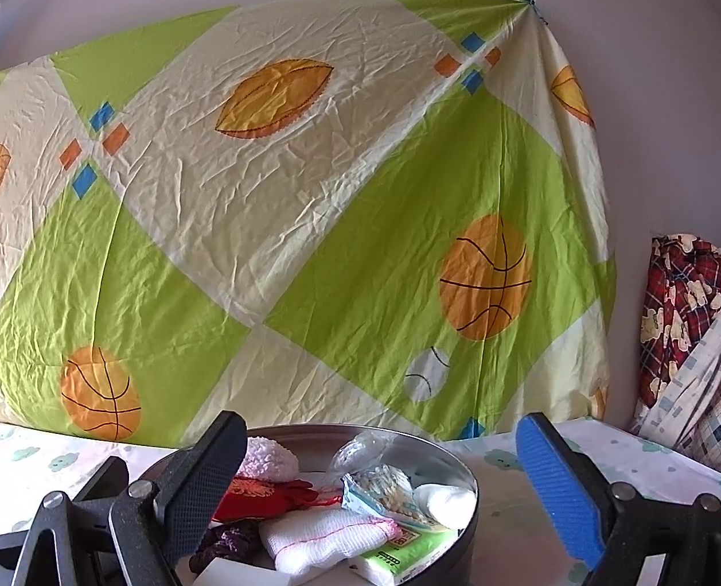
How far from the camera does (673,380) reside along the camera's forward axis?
1.308ft

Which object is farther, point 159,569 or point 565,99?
point 565,99

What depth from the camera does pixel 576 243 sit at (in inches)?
16.72

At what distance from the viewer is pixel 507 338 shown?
0.445m

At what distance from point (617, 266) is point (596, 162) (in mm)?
177

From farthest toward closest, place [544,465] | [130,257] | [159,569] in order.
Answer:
[130,257] → [544,465] → [159,569]

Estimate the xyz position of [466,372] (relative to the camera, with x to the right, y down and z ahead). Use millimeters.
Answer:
(140, 104, 442)

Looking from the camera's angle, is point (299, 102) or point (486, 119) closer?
point (299, 102)

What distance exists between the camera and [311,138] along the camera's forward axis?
15.94 inches

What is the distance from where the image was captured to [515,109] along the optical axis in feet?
1.461

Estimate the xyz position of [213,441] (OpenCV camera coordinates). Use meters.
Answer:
(-0.045, 0.043, 0.092)

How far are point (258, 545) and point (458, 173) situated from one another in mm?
471

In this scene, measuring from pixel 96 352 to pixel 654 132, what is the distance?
1059mm

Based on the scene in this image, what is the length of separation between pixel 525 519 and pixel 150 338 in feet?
1.501

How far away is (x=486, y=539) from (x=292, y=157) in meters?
0.448

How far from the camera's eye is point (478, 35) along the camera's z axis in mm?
437

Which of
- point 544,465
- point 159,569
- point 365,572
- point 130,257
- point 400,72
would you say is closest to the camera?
point 159,569

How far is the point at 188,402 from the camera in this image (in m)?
0.409

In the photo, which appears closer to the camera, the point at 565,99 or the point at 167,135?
the point at 167,135

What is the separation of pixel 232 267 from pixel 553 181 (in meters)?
0.450

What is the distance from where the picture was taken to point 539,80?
0.446 metres

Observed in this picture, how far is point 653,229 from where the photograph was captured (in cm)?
49.2

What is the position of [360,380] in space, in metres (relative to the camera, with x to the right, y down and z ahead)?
(0.000, 0.112, 0.440)
